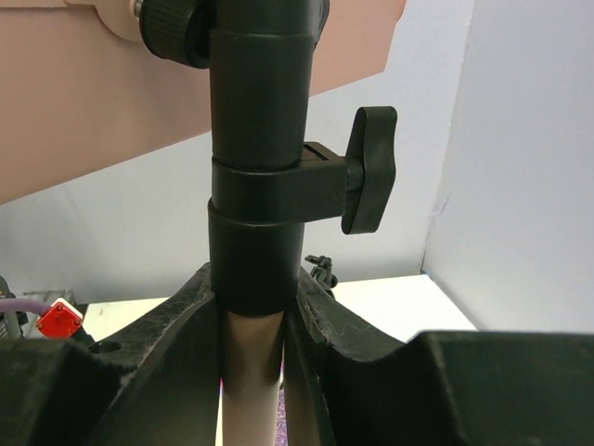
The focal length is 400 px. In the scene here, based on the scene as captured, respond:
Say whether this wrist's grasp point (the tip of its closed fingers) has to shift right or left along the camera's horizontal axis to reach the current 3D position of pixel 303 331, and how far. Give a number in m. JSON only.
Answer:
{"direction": "right", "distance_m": 0.018}

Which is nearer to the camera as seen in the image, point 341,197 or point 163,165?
point 341,197

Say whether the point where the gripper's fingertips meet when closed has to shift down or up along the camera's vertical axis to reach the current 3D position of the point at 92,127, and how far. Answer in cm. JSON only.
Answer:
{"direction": "up", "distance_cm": 4.6}

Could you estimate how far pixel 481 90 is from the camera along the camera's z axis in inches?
28.10

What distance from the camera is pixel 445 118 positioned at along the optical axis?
2.585ft

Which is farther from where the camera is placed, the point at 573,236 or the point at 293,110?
the point at 573,236

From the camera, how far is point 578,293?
0.564 m

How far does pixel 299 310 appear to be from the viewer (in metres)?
0.099

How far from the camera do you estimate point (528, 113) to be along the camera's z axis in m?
0.621

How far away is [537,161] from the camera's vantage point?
2.005 feet

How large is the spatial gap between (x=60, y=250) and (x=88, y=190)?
0.140 m

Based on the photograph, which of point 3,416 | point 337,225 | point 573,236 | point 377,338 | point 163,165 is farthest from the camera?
point 337,225

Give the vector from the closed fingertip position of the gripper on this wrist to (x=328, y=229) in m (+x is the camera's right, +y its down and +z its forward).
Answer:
(0.079, -0.006, 0.692)

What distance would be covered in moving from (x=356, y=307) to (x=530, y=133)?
408 mm

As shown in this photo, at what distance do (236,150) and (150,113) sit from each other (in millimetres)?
52

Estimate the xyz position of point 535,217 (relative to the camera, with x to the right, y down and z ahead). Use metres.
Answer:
(0.350, -0.008, 0.624)

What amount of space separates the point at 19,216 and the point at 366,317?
0.658 metres

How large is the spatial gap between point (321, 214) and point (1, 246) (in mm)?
811

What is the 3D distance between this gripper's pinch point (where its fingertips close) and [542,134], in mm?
597

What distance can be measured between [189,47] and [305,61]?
30 mm

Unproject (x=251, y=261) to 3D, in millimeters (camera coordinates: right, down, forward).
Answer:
(-12, 9, 99)

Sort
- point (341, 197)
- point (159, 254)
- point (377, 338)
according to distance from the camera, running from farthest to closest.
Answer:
point (159, 254) > point (341, 197) > point (377, 338)

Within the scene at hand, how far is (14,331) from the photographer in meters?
0.247

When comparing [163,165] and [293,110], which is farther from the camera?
[163,165]

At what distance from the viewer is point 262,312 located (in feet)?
0.348

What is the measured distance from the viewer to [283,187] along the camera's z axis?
0.092m

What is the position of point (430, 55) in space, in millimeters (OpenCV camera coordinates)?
(231, -293, 723)
